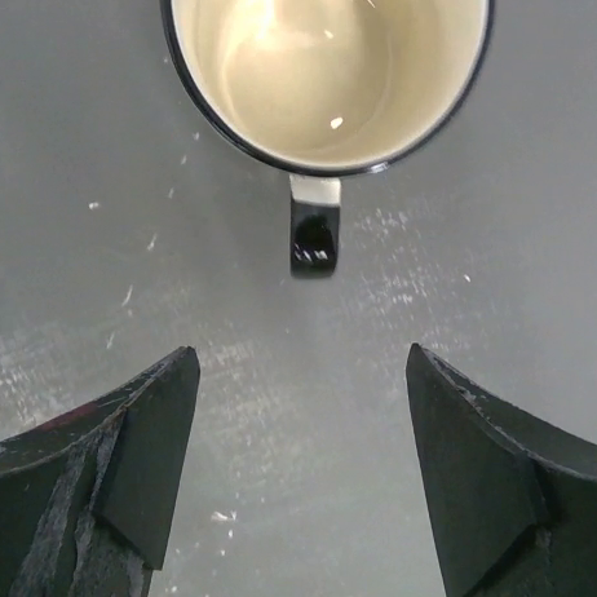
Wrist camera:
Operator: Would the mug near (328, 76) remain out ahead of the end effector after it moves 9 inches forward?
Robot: no
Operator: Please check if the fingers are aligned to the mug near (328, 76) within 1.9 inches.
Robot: yes
